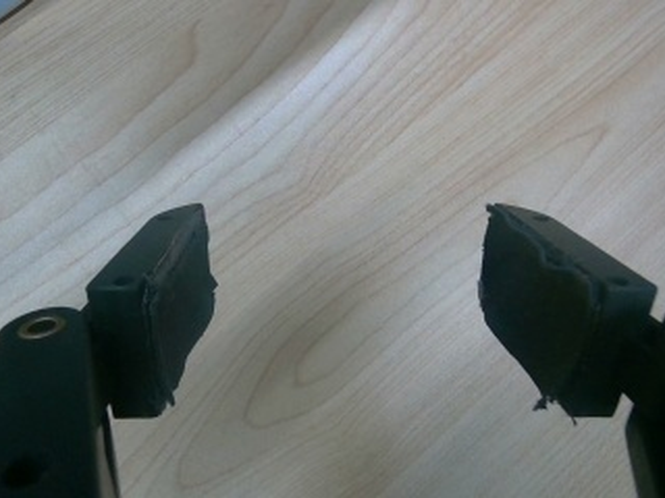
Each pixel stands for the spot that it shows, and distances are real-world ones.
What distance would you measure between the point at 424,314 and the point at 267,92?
0.102 m

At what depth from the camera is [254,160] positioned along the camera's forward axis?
166 millimetres

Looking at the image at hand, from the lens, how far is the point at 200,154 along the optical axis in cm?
16.5

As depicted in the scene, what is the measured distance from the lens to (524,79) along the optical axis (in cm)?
18.0

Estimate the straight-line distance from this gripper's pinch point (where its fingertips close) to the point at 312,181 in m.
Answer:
0.063

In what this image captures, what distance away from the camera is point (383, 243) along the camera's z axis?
0.543ft

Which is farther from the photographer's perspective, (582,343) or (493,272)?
(493,272)

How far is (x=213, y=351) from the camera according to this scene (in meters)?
0.155

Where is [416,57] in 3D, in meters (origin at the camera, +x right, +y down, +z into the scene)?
(0.033, -0.075, 0.178)

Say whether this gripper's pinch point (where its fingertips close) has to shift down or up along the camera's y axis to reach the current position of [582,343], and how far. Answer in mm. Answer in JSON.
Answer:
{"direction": "down", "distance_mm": 20}

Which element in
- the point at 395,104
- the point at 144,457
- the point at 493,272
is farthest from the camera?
the point at 395,104

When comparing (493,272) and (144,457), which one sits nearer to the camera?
(493,272)

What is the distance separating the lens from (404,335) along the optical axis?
161mm

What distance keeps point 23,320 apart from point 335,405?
10.8cm

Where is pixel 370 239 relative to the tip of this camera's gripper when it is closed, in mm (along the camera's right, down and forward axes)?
(13, 1, 58)

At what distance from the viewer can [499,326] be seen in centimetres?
9.9

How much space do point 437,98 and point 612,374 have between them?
0.416ft

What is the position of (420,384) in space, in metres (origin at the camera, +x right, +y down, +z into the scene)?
(0.031, 0.048, 0.159)

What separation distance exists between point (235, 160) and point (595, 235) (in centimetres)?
13.8

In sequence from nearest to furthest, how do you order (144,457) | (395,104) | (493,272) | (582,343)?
(582,343), (493,272), (144,457), (395,104)

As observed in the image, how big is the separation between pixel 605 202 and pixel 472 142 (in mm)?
56

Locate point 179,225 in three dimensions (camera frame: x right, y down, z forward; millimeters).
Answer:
(-32, -5, 95)

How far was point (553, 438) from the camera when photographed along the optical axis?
160 mm

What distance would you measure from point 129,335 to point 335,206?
4.09 inches

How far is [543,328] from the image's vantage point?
8.5 cm

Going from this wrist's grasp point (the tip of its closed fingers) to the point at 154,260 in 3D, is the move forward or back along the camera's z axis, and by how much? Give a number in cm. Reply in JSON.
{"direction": "back", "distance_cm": 2.8}

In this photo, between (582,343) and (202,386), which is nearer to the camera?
(582,343)
